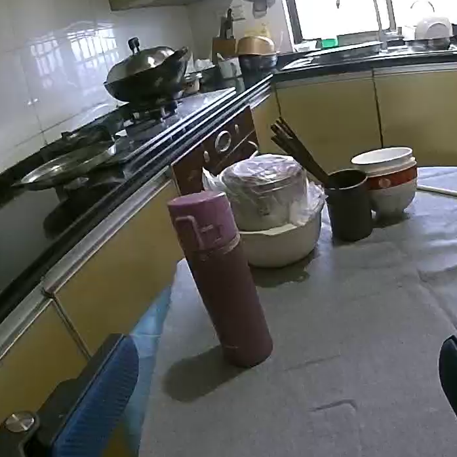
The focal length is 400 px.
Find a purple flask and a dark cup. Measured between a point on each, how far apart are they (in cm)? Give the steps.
Purple flask: pixel (208, 235), depth ≈ 38.9 cm
Dark cup: pixel (346, 190), depth ≈ 65.1 cm
Gap in the image plane ≈ 18.7 cm
Depth gap = 65.1 − 38.9 = 26.2 cm
Straight-line distance = √(gap in the image plane² + depth gap²) = √(18.7² + 26.2²) = 32.2 cm
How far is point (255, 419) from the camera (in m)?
0.402
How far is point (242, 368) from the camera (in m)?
0.475
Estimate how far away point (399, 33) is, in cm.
177.9
